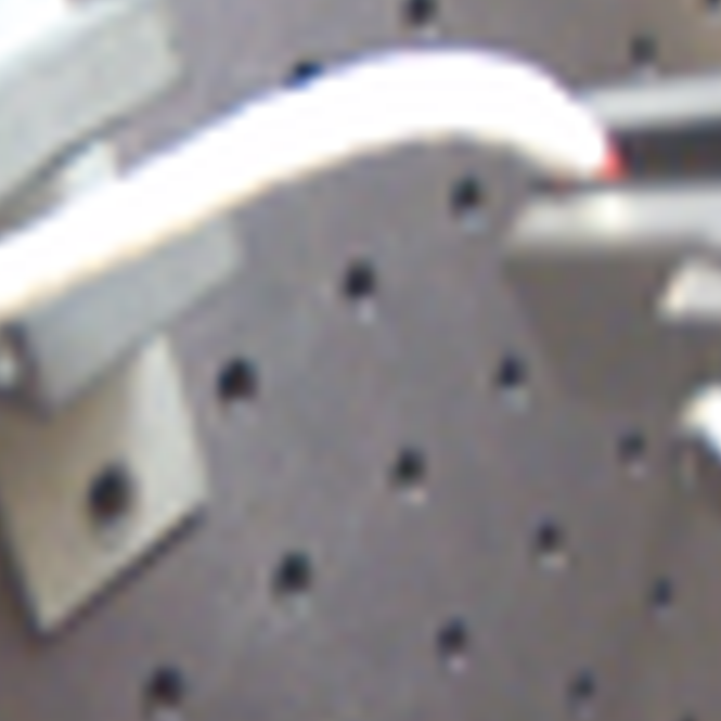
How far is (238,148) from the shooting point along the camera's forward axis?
0.127 meters

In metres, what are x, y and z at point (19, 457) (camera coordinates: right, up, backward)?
(-0.043, -0.009, -0.166)

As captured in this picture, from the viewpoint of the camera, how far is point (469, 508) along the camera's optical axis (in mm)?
220

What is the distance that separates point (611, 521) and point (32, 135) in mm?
137

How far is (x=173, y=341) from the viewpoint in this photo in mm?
184

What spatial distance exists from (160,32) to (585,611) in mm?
128

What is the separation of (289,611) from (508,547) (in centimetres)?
4.5

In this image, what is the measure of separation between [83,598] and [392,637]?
5.6 centimetres

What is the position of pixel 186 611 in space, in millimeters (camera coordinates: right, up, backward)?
(-24, -26, -187)

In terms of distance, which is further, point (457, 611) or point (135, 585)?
point (457, 611)

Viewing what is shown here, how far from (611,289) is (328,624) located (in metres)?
0.092

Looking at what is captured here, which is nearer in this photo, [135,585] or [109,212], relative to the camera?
[109,212]

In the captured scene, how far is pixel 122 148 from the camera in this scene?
177mm

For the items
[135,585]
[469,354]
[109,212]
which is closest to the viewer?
[109,212]

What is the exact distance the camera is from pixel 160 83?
14.8 centimetres

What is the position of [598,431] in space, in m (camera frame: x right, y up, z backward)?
(0.042, -0.010, -0.240)

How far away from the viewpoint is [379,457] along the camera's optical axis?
20.8 cm

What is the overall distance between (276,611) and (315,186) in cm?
4.7

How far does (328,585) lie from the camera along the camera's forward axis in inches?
7.98

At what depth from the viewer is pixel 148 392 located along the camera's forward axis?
0.177m

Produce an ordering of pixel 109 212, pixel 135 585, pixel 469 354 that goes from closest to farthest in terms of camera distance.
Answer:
pixel 109 212
pixel 135 585
pixel 469 354

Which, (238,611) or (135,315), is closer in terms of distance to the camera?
(135,315)

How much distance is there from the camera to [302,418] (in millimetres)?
198
